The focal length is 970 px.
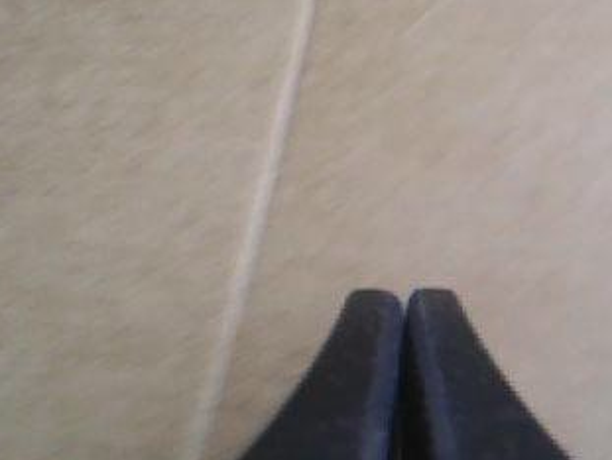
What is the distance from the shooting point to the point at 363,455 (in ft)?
0.276

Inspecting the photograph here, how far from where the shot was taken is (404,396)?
0.105 m

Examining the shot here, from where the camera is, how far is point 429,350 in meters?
0.102

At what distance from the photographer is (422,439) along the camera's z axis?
0.095 metres

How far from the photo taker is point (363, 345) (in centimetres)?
10.3

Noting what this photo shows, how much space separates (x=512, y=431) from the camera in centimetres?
8.8

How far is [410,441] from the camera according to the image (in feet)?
0.345

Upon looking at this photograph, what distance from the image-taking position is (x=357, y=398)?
0.093 m

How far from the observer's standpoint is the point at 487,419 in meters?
0.089
